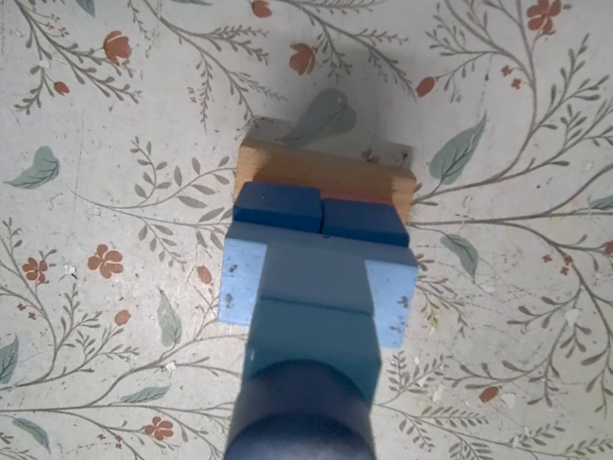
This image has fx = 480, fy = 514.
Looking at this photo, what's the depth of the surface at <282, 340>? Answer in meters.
Approx. 0.10 meters
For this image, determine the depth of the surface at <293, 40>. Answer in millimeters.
Approx. 194 millimeters
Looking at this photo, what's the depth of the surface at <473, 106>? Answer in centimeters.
Approx. 20 centimeters
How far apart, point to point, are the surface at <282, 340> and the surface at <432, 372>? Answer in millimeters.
Approx. 169 millimeters
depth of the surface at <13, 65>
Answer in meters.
Approx. 0.20 meters
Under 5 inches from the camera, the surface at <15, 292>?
Nope
